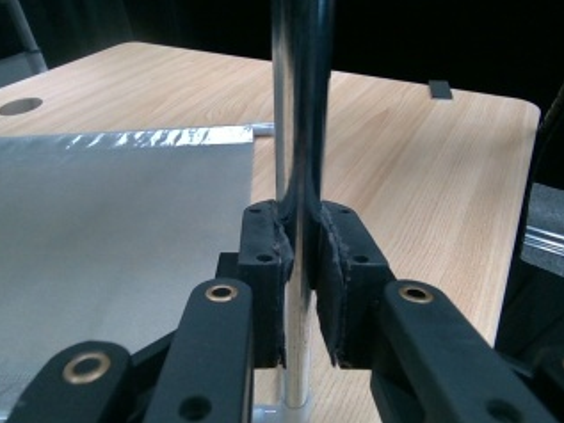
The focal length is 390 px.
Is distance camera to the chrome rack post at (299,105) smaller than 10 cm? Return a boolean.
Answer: true
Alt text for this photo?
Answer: Black gripper around a shiny metal post
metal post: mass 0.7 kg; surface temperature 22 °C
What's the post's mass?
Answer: 0.7 kg
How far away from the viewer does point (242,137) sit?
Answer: approximately 35.6 cm
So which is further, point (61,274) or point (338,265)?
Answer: point (61,274)
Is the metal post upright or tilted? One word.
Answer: Upright
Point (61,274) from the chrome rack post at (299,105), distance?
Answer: approximately 21.4 cm
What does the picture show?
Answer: A black two-fingered gripper has its jaws around a shiny upright metal post, with a light wood-grain tabletop and a flat grey sheet behind it.
